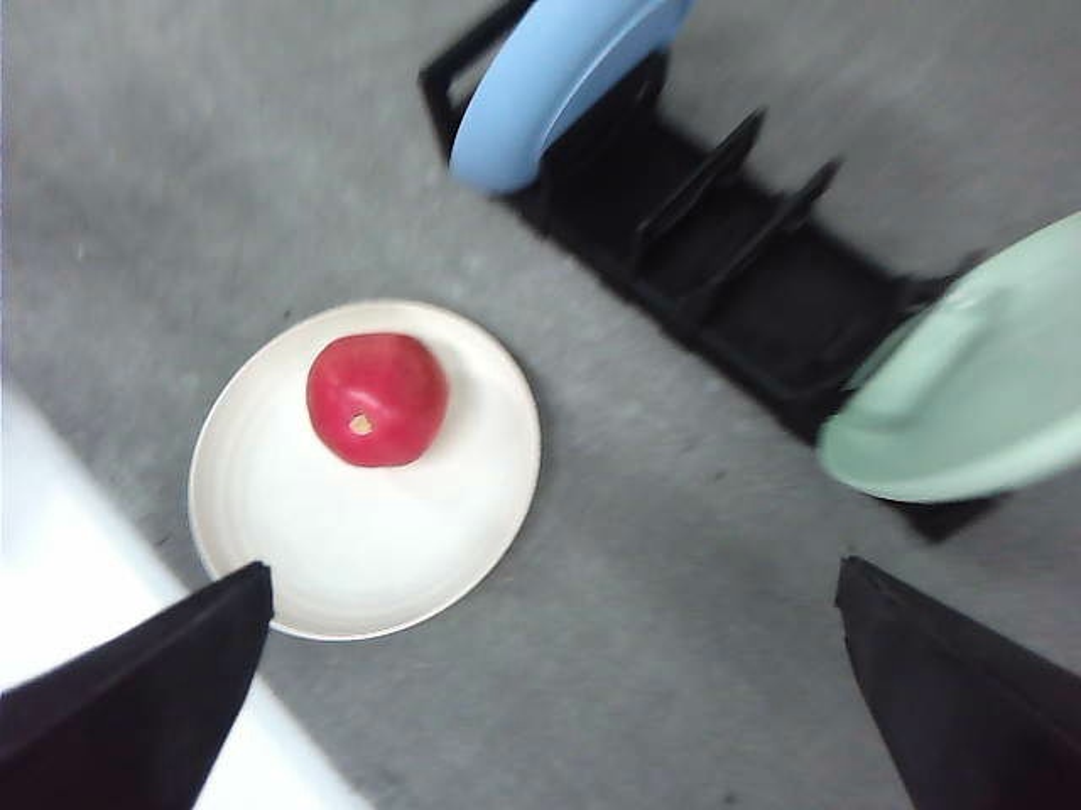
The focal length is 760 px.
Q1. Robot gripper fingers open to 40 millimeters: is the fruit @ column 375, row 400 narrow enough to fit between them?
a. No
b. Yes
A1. a.

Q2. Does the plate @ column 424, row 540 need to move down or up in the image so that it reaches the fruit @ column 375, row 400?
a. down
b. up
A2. b.

